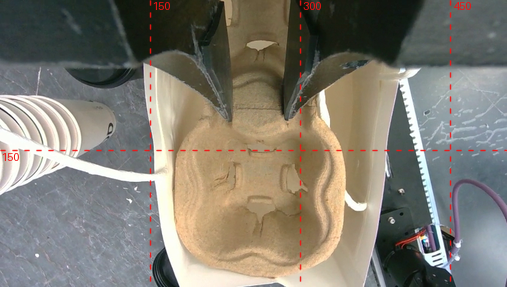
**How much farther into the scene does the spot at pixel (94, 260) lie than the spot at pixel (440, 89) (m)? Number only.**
0.063

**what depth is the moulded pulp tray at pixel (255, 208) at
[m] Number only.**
0.192

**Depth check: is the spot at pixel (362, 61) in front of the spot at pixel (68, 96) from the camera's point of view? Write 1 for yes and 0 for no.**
1

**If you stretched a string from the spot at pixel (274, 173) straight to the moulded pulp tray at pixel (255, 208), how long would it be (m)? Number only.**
0.030

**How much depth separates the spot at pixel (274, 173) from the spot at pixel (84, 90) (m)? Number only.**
0.197

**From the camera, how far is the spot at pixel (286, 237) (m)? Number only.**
0.171

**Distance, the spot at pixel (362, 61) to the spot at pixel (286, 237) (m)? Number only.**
0.132

